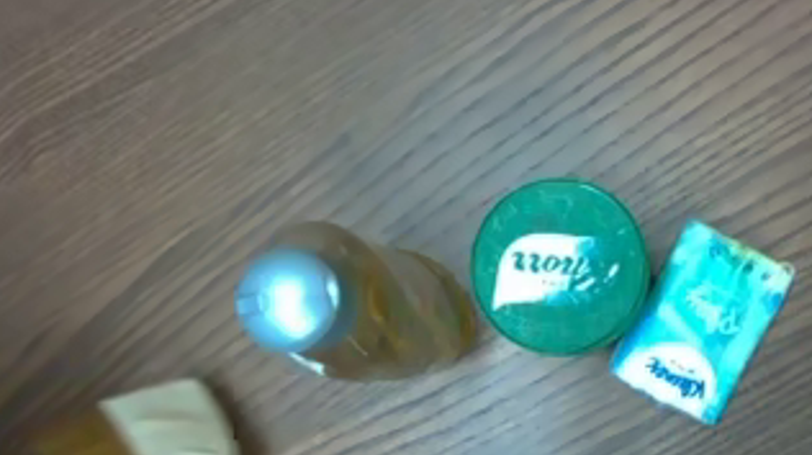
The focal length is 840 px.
1. Depth-wise, which is further back, the green-lidded jar located at [558, 260] or the teal wipes packet located at [682, 356]?
The teal wipes packet.
2. How wide is the green-lidded jar located at [558, 260] where the fingers would close on it? Round it. Spell it out.
Six centimetres.
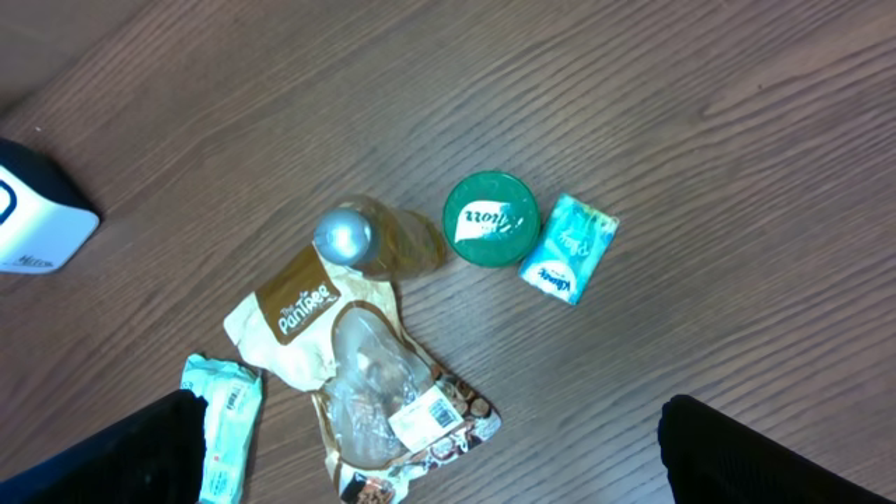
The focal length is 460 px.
3. Depth-wise, which is further back, the white scanner located at [48, 216] or the teal wipes packet located at [562, 261]?
The white scanner.
